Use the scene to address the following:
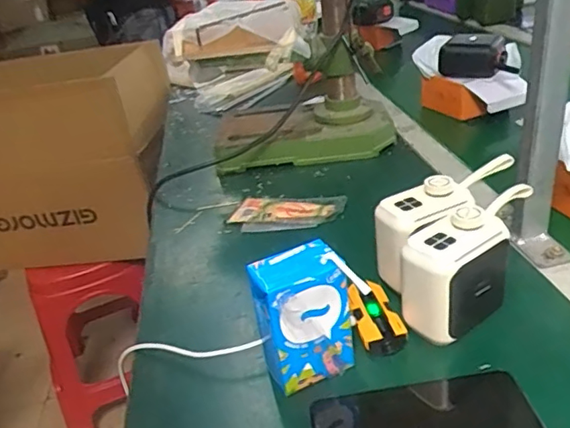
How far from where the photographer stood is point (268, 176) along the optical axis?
862 millimetres

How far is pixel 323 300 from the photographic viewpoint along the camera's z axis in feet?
1.331

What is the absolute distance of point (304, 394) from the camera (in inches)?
17.07

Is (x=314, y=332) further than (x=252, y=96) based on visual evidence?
No

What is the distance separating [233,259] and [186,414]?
0.740 feet

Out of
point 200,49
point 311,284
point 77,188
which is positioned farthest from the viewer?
point 77,188

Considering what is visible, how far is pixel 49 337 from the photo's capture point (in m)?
1.390

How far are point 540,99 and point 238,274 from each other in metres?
0.355

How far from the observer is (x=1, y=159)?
1.187 meters

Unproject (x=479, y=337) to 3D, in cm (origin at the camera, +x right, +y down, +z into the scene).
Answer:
(16.8, 10.6, 46.3)

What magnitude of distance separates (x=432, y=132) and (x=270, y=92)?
18.60 inches

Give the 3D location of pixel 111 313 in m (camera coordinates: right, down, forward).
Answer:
(-0.595, 0.342, 1.838)

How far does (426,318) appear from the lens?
451 mm

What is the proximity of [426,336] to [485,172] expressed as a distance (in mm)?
174

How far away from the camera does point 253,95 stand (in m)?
1.269

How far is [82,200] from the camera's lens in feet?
4.034

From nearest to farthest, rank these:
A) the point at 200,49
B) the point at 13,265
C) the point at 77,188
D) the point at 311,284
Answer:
the point at 311,284, the point at 200,49, the point at 77,188, the point at 13,265

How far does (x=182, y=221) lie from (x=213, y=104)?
21.57 inches

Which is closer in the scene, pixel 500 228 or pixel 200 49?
pixel 500 228

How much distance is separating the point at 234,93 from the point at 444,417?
943 millimetres

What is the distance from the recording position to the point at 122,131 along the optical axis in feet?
3.757

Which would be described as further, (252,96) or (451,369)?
(252,96)

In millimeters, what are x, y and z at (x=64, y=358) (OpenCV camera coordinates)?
(-571, 374, 1386)
